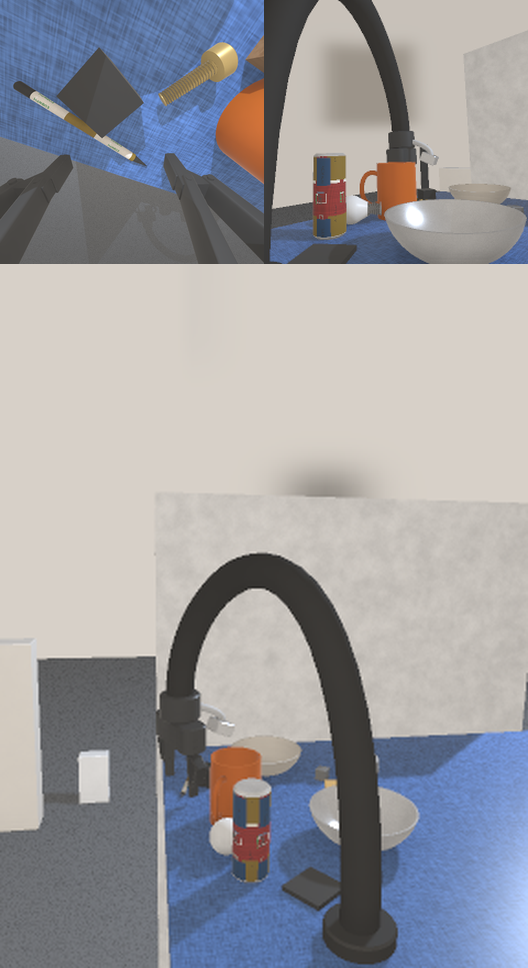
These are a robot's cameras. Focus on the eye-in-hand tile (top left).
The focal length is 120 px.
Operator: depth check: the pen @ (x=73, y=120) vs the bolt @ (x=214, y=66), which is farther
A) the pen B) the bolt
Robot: A)
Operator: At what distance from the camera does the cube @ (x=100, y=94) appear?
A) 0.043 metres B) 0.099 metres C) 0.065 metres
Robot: C)
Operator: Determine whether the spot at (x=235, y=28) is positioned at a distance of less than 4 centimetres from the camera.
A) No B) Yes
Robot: A)
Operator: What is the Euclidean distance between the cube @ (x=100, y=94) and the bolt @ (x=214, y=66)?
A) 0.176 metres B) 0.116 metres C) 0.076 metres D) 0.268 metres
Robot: C)
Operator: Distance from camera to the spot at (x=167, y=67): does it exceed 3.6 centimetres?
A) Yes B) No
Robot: A)
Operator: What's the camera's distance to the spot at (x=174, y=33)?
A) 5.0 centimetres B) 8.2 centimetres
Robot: B)
